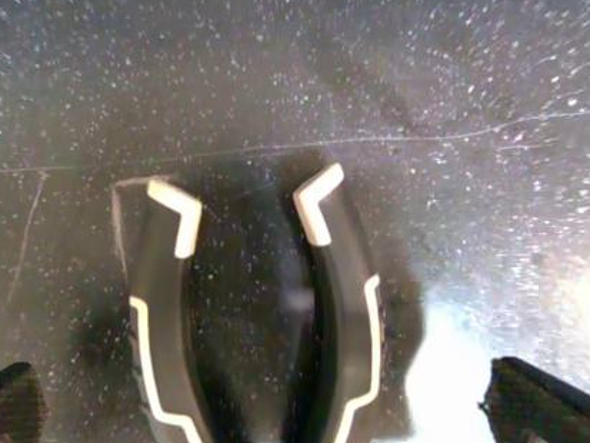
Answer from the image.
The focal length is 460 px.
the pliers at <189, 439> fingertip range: 0.7 inches
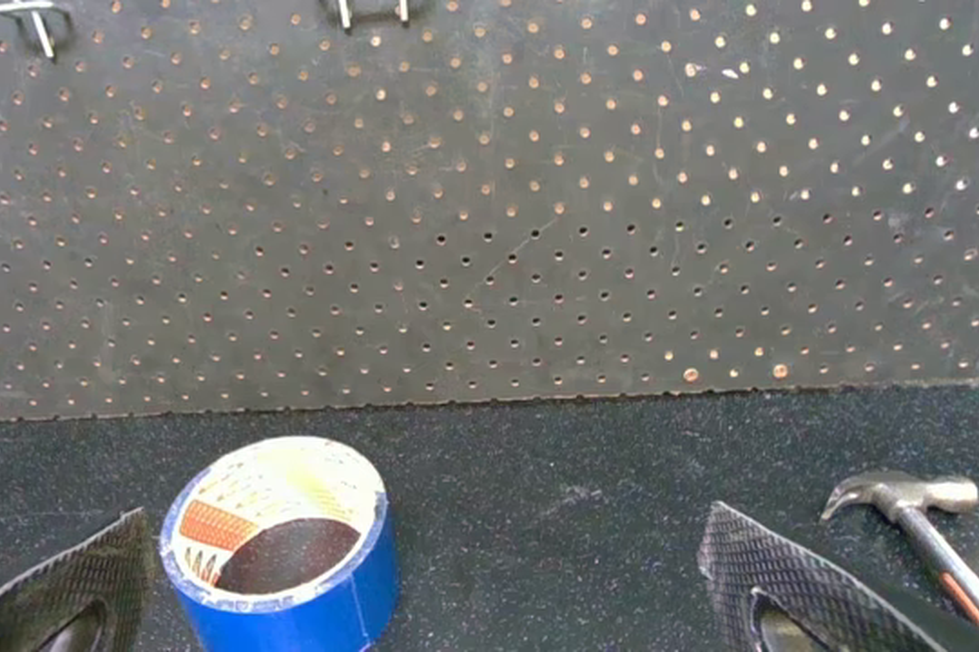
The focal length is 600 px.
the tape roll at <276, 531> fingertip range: 9.2 inches
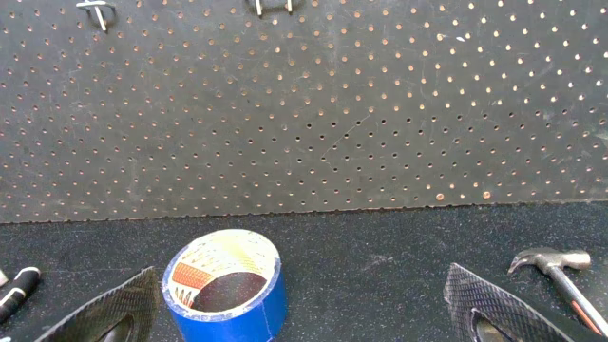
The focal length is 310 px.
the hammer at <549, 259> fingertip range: 11.0 inches
